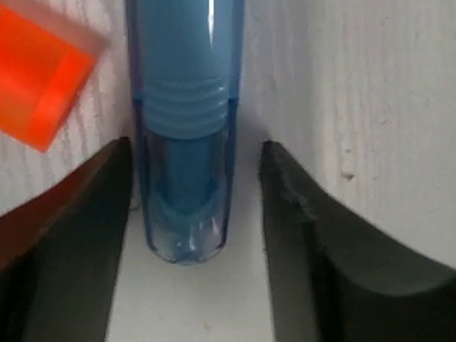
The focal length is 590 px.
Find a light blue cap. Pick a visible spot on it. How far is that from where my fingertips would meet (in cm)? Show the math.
Where the fingertips would meet: pixel (195, 153), depth ≈ 14.9 cm
Light blue cap: pixel (184, 48), depth ≈ 12.5 cm
Forward = object depth − fingertip depth = 12.5 − 14.9 = -2.4 cm
Right of the fingertips ≈ -0.1 cm
Down from the fingertips ≈ -2.5 cm
Total distance = √(forward² + right² + down²) = √((-2.4)² + (-0.1)² + (-2.5)²) = 3.5 cm
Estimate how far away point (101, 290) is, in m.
0.109
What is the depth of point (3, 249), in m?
0.079
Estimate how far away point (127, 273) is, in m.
0.159
